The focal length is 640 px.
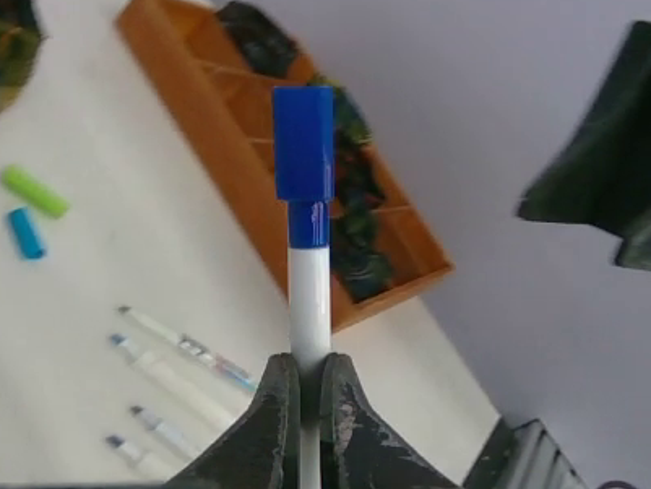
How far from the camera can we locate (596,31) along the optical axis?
667 millimetres

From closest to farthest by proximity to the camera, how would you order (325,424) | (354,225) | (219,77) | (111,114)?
(325,424)
(111,114)
(354,225)
(219,77)

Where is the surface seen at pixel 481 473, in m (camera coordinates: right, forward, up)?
(0.152, 0.601, -0.222)

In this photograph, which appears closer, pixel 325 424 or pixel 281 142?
pixel 325 424

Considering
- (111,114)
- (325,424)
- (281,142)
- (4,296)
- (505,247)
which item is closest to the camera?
(325,424)

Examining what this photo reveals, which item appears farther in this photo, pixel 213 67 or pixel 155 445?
pixel 213 67

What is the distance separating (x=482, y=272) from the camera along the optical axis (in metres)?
0.755

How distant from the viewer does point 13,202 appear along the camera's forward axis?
0.382 meters

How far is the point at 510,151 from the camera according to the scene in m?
0.721

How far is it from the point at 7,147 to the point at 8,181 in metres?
0.036

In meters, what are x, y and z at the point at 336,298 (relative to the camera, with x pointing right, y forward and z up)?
(0.009, 0.505, -0.043)

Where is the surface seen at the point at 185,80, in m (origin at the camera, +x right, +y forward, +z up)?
(-0.120, 0.555, 0.141)

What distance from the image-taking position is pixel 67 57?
50.9 cm

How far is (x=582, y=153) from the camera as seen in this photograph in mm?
288

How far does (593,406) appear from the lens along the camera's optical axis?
28.44 inches

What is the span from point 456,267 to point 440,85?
0.214 m

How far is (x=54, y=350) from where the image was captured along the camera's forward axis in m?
0.340

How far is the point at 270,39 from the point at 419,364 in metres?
0.360

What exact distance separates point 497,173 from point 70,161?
47.3 centimetres

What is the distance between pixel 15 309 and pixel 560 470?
24.79 inches

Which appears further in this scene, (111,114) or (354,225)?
(354,225)

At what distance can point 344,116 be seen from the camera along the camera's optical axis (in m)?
0.722

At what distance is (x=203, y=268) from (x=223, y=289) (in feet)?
0.070
